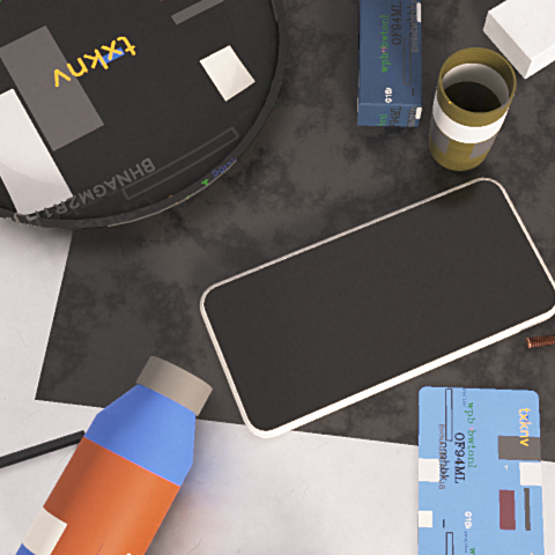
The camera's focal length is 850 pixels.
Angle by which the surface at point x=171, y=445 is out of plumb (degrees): 41
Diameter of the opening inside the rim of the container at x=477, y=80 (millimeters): 31
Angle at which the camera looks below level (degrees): 72
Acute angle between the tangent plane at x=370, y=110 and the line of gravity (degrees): 1
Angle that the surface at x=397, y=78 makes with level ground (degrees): 0
